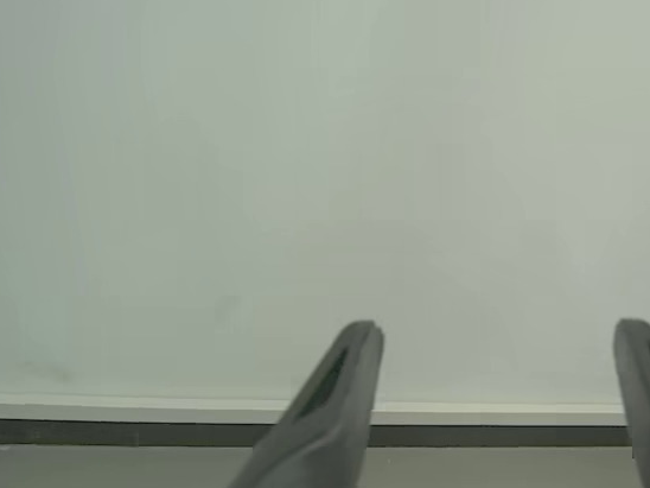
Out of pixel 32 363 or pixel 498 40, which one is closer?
pixel 498 40

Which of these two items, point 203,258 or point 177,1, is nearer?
point 177,1

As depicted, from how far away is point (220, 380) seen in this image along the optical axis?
674mm

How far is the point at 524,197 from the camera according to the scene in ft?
1.751

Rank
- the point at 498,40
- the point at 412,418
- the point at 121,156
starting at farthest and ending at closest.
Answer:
the point at 412,418
the point at 121,156
the point at 498,40

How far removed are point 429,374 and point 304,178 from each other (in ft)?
0.875

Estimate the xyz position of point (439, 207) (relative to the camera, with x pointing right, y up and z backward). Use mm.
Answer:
(107, 36, -547)

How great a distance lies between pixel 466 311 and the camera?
0.604 meters

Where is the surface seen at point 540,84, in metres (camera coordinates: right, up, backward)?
(0.183, 0.140, -0.484)

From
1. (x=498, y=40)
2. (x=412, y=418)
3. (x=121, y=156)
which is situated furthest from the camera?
(x=412, y=418)

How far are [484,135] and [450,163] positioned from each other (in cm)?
4.0

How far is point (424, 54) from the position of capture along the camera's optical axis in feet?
1.590

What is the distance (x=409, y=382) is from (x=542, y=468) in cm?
20.9

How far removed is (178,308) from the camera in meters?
0.628

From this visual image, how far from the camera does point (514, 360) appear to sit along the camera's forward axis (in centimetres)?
63.2

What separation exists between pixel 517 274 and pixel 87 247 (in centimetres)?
40.9

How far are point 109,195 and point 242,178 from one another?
0.381 ft

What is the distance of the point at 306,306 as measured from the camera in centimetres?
61.7

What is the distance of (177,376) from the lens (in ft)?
2.207

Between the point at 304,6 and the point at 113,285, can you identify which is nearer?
the point at 304,6

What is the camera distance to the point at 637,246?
0.546 meters

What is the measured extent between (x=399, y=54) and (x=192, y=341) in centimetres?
36.0

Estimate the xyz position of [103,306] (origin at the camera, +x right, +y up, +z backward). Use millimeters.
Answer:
(-210, -63, -634)
